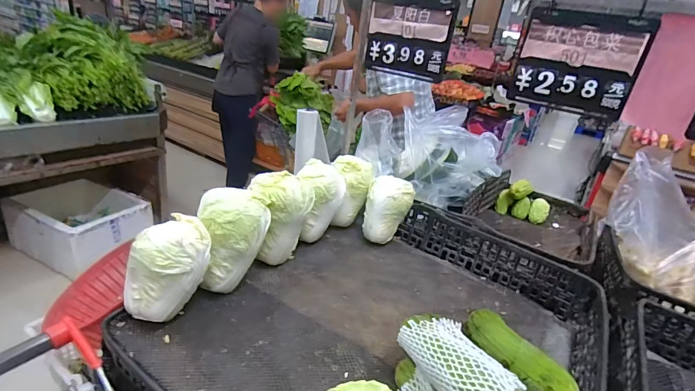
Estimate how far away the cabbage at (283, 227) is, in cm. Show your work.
Opposite edges: (280, 171), (280, 264)
True size ≈ 19.4 cm
Apparent size = 264 − 171 = 93 px
Focal length ≈ 380 px
Distance from the camera = focal length × true size ÷ apparent size = 380 × 19.4 ÷ 93 = 79.3 cm
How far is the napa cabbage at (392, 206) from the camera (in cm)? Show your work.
Opposite edges: (401, 178), (369, 241)
True size ≈ 17.7 cm
Apparent size = √((401 − 369)² + (241 − 178)²) = 71 px
Distance from the camera = focal length × true size ÷ apparent size = 380 × 17.7 ÷ 71 = 94.7 cm
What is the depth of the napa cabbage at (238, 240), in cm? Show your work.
Opposite edges: (227, 187), (227, 294)
True size ≈ 19.8 cm
Apparent size = 294 − 187 = 107 px
Distance from the camera = focal length × true size ÷ apparent size = 380 × 19.8 ÷ 107 = 70.3 cm
